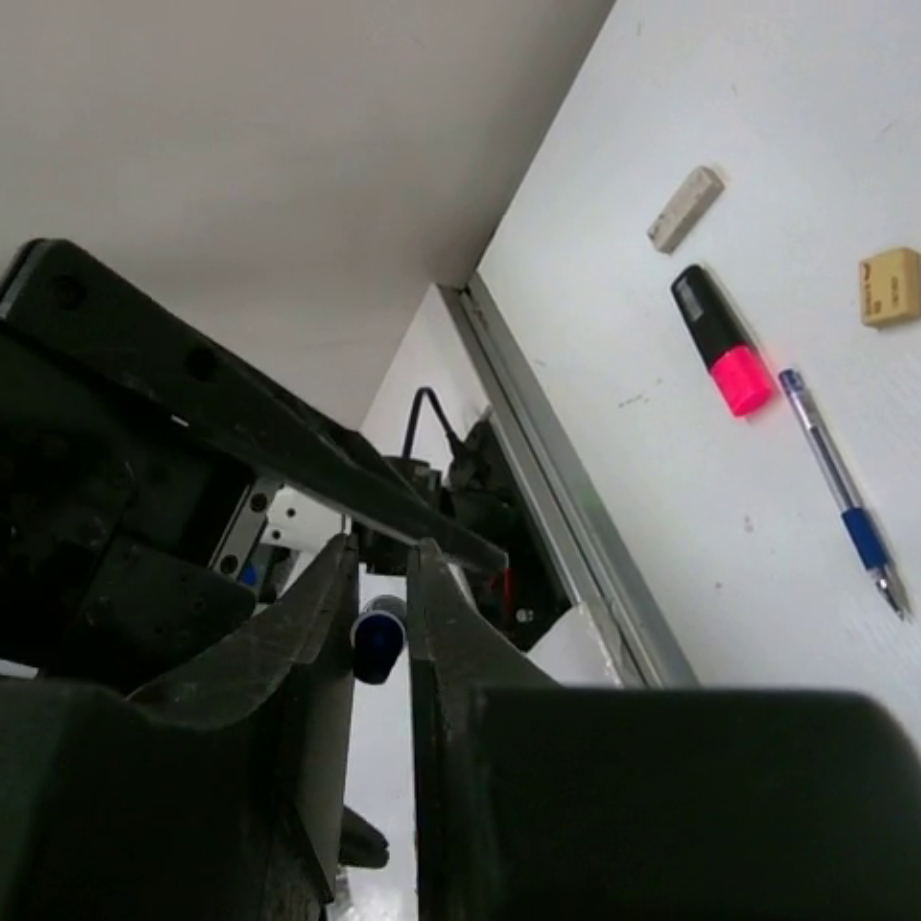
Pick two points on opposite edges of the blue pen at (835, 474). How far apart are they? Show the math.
Real size ≈ 13.6 cm
Edges: (786, 371), (904, 619)
Apparent size = √((904 - 786)² + (619 - 371)²) = 275 px
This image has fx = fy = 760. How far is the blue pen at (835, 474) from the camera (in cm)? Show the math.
Distance = focal length × real size / apparent size = 760 × 13.6 / 275 = 37.6 cm
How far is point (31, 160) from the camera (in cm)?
61.1
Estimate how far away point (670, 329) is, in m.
0.489
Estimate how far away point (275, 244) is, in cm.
72.2
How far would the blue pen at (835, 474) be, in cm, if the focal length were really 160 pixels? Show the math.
Distance = focal length × real size / apparent size = 160 × 13.6 / 275 = 7.9 cm
